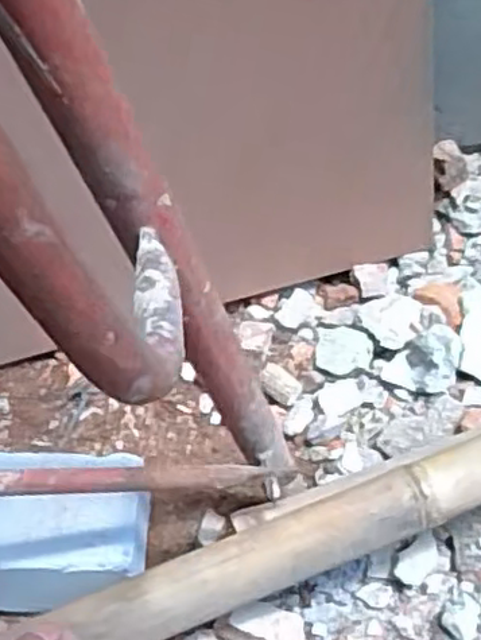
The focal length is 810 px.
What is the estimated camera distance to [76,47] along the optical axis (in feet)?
1.280

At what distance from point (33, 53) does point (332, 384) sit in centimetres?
64.8

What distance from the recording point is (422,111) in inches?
37.96

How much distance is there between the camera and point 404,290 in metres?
1.003

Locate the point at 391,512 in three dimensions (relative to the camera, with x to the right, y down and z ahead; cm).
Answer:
(13.8, 17.7, 72.4)

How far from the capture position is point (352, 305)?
3.304 feet

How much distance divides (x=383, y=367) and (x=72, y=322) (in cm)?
73.7

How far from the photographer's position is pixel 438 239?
101.9 centimetres

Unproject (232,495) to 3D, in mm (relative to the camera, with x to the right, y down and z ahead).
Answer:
(-8, 202, 919)

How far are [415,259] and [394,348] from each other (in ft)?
0.413

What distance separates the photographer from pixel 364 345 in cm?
97.7

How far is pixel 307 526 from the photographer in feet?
2.390

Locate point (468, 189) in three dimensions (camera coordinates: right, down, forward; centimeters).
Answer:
(28.0, -15.7, 99.9)

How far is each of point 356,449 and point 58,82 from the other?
2.090 feet

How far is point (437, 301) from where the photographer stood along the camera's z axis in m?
0.975

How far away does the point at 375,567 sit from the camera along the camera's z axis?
857 mm

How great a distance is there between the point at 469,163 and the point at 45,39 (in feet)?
2.480
